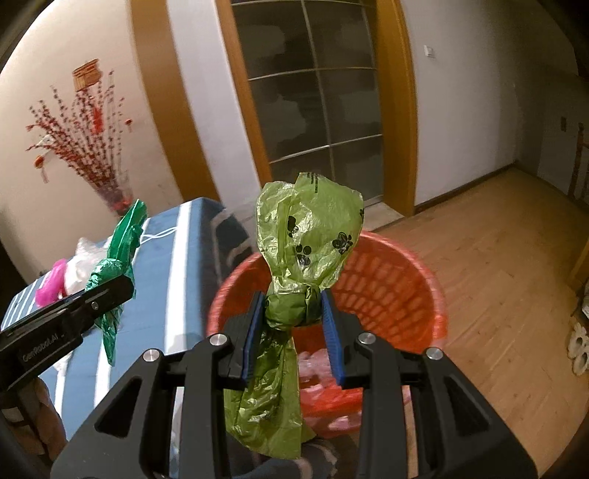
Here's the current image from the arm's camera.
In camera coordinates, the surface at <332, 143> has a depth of 134.4 centimetres.
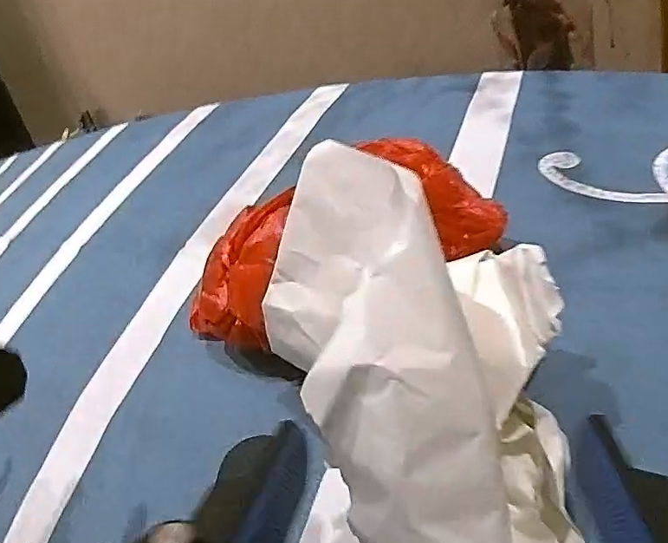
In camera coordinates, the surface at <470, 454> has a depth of 9.4 centimetres.
